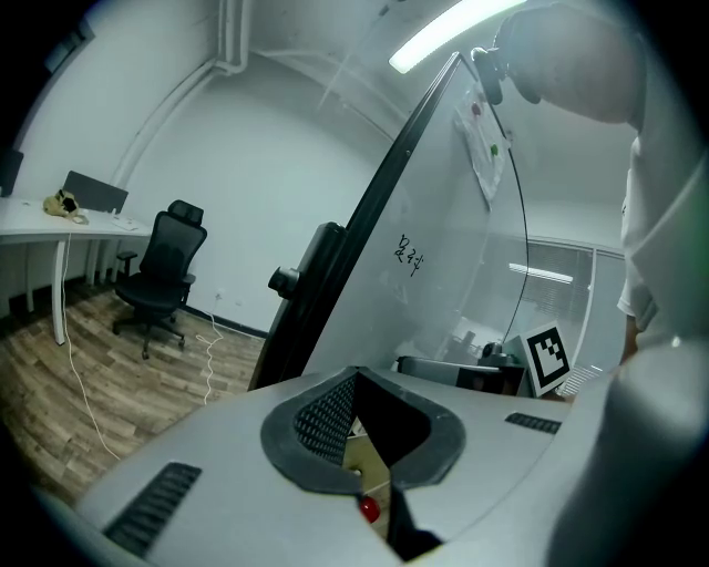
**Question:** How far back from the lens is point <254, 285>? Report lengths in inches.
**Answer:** 70.4 inches

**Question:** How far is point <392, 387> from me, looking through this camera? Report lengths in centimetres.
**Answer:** 8.1 centimetres

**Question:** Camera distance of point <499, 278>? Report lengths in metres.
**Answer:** 0.398 metres

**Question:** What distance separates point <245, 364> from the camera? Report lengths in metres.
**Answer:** 1.353 metres

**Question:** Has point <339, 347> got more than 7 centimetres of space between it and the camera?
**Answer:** yes

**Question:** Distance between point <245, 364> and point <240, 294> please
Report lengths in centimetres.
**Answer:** 81.6 centimetres

